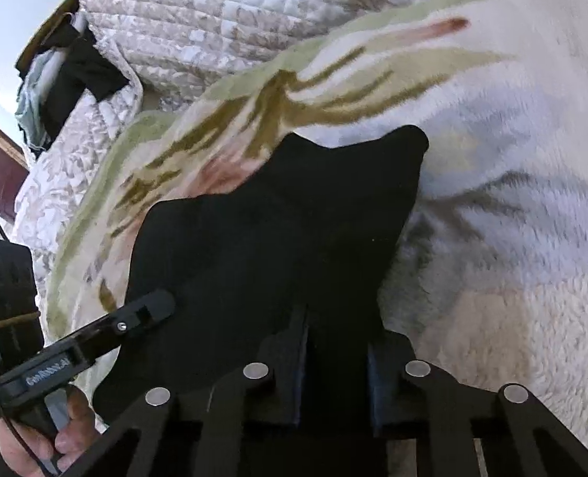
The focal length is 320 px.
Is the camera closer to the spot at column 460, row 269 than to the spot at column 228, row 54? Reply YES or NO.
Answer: YES
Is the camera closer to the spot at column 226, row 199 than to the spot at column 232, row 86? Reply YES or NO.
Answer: YES
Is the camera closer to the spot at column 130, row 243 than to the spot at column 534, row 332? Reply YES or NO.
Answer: NO
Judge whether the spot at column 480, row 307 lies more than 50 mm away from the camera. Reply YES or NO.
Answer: YES
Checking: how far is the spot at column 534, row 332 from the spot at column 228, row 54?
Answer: 535 mm
